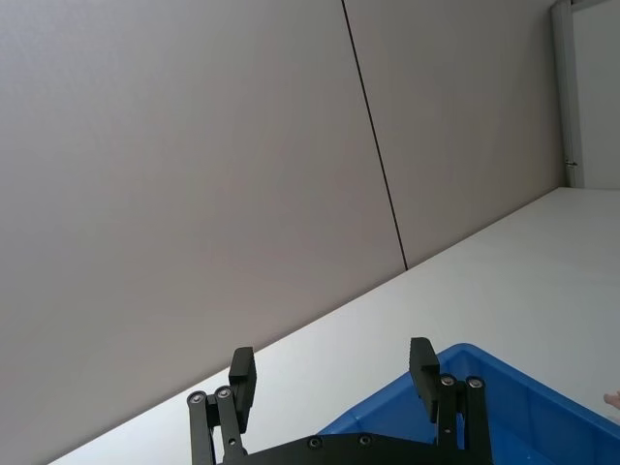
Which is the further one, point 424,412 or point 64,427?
point 64,427

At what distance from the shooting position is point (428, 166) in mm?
642

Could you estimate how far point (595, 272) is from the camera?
0.50 m

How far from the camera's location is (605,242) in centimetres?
56.3

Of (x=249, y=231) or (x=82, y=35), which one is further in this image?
(x=249, y=231)

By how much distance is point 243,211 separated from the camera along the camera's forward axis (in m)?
0.51

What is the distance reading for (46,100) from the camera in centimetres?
39.7

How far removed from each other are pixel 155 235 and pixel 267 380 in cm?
22.2

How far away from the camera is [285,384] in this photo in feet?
1.47

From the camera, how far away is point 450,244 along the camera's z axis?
2.278 feet

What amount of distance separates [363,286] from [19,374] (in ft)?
1.50

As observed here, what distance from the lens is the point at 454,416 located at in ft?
0.47

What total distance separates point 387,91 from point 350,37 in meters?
0.10

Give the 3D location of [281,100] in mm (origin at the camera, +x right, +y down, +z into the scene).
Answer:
(-40, -171, 513)

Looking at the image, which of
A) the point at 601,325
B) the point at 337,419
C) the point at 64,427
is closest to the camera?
the point at 337,419

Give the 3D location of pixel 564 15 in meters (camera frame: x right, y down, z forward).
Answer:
(0.439, -0.367, 0.657)

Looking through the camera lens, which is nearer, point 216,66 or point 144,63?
point 144,63

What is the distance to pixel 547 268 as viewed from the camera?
536 mm

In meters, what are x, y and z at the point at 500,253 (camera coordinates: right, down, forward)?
(0.300, 0.042, 0.604)

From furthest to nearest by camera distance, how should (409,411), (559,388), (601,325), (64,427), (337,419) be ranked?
(64,427) > (601,325) > (559,388) > (409,411) > (337,419)

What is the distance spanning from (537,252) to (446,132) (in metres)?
0.24

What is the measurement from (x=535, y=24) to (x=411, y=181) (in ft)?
1.29

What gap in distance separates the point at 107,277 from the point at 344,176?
0.34 meters
